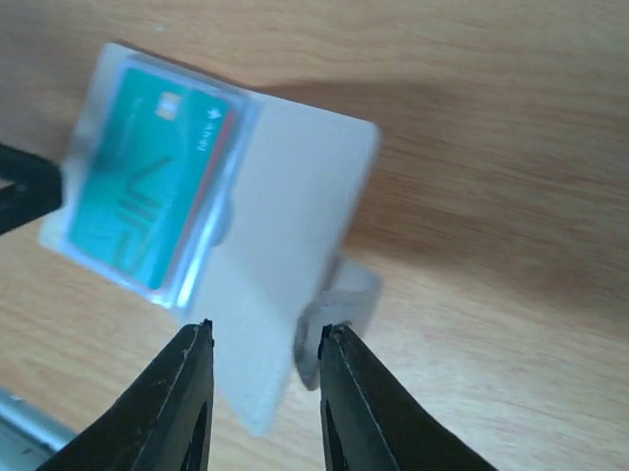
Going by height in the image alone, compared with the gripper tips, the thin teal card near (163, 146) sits higher.
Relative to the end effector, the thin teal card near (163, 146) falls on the left.
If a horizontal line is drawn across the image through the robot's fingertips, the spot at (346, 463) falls below it.
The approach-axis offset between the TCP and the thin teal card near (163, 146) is 12 cm.
